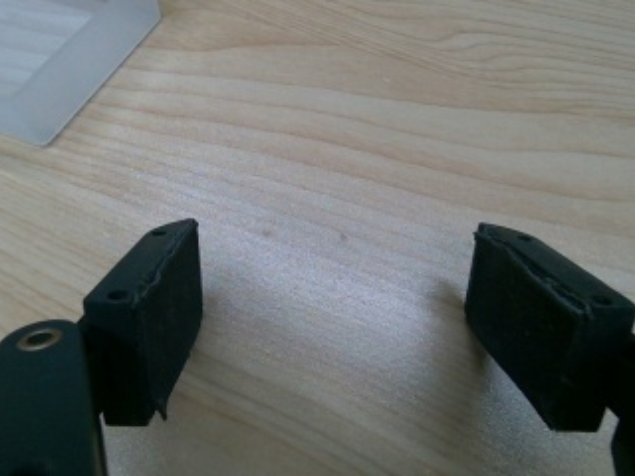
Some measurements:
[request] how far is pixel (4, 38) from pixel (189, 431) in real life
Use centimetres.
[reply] 15.1 cm
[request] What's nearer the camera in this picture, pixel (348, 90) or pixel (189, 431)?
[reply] pixel (189, 431)
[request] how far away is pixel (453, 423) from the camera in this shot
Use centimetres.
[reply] 9.4 cm
